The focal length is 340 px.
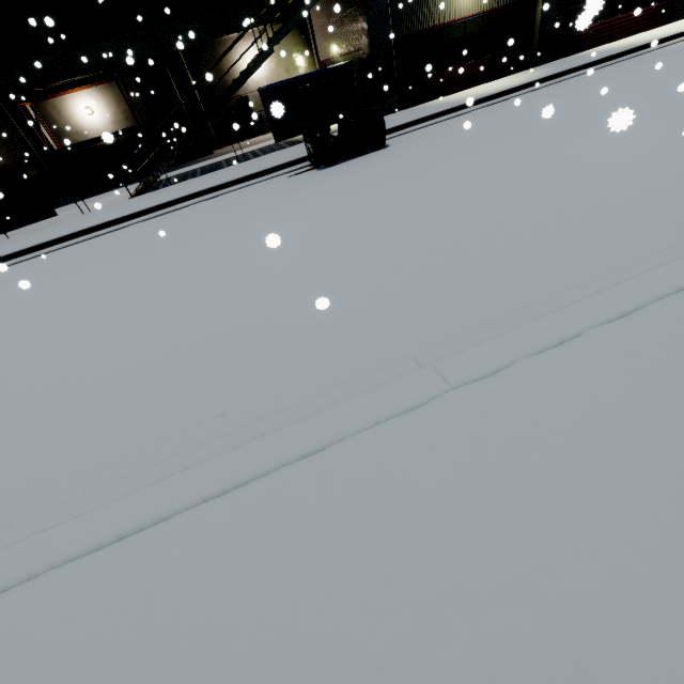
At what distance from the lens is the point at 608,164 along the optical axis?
630cm

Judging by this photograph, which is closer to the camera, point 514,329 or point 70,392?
point 514,329

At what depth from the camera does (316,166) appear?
36.6ft

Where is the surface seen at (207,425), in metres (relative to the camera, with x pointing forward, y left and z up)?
(3.54, 1.39, -0.87)

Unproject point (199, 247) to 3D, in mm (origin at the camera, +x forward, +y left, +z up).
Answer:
(7945, 3315, 2197)

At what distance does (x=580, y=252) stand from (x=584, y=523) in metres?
3.66

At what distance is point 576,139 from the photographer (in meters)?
7.75

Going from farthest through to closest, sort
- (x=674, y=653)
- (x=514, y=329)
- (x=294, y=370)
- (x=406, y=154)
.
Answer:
(x=406, y=154) → (x=294, y=370) → (x=514, y=329) → (x=674, y=653)

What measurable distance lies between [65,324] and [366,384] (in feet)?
20.2

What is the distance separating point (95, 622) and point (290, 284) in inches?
172

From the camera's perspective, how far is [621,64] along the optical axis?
43.0ft

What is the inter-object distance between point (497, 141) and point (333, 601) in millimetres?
10654

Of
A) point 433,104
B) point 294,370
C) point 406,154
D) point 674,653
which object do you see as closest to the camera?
point 674,653

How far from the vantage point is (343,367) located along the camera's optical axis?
375cm

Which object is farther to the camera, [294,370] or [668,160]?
[668,160]

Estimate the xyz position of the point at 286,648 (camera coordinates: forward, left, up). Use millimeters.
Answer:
(1819, 293, -1629)

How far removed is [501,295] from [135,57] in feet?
70.8

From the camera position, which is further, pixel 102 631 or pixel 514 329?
pixel 514 329

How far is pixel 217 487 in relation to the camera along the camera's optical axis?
2.61 m

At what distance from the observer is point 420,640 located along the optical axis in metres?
1.72

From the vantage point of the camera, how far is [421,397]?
9.30 ft

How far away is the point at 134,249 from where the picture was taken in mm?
9016

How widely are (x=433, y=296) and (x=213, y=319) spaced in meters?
3.27
